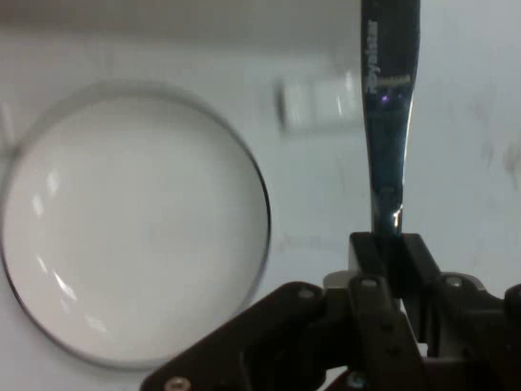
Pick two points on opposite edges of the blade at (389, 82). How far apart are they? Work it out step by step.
Physical size ~ 1.5 cm
Edge pixels: (362, 82), (414, 82)
Size in pixels = 414 - 362 = 52 px
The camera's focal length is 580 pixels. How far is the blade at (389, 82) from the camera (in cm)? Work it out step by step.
Distance = focal length * physical size / size in pixels = 580 * 1.5 / 52 = 16.7 cm
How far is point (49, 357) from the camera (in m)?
0.407
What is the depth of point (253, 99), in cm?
42.0
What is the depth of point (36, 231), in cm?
40.4
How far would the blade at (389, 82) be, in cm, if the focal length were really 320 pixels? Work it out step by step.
Distance = focal length * physical size / size in pixels = 320 * 1.5 / 52 = 9.2 cm
